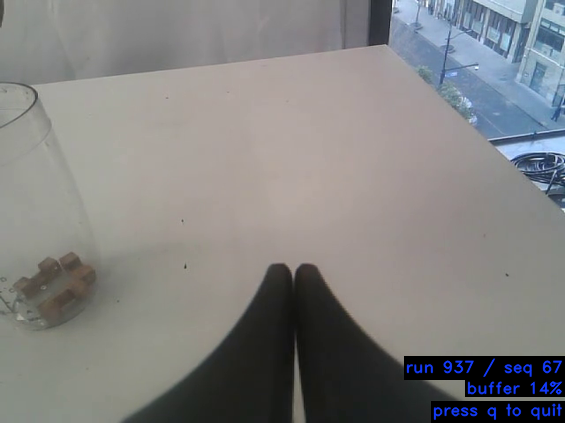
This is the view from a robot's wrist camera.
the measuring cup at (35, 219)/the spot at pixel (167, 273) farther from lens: the spot at pixel (167, 273)
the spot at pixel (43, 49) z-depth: 78.3 cm
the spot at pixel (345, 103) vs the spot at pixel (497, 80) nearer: the spot at pixel (345, 103)
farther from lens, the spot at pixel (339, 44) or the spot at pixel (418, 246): the spot at pixel (339, 44)
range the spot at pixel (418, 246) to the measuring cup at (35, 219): 28.2 cm
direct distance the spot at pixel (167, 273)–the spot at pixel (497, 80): 229.3 cm
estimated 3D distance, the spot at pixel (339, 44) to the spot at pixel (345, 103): 34.5 cm
